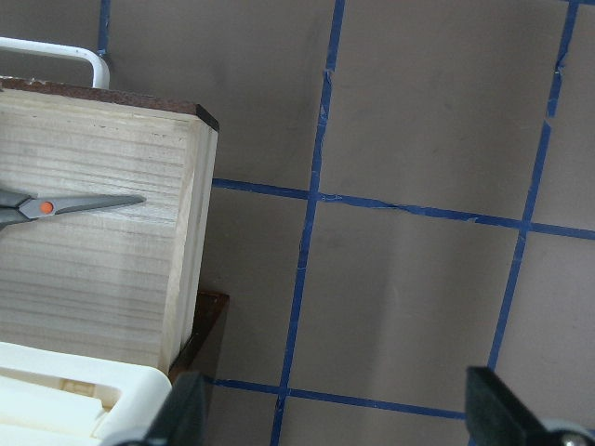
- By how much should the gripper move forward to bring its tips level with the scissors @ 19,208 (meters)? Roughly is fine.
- Roughly 0.21 meters
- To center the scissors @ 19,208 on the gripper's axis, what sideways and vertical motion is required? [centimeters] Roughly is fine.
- Left 25 centimeters, then up 5 centimeters
